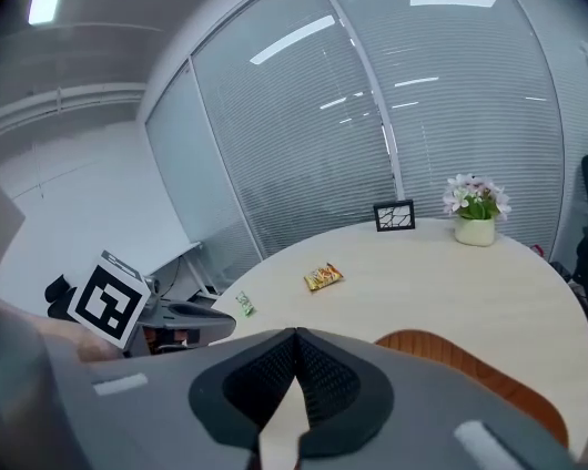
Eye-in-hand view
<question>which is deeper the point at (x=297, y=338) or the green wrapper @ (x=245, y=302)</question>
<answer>The green wrapper @ (x=245, y=302).</answer>
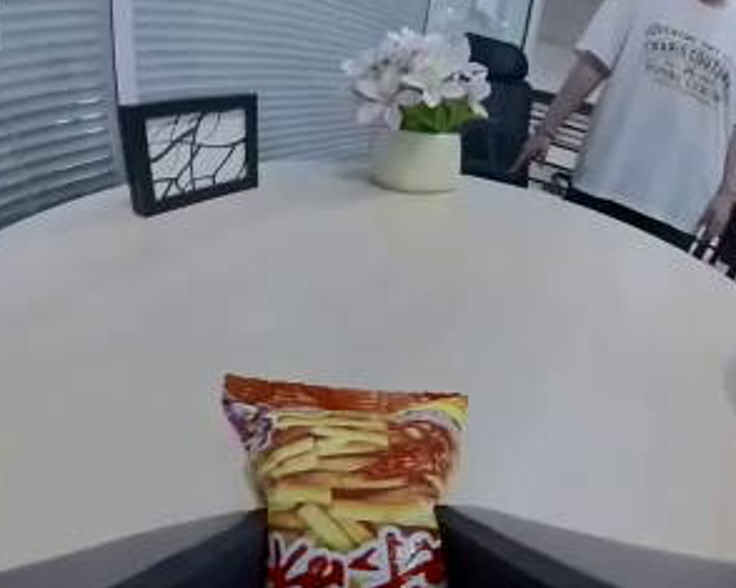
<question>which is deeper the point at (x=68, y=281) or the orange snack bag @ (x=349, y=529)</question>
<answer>The point at (x=68, y=281).</answer>
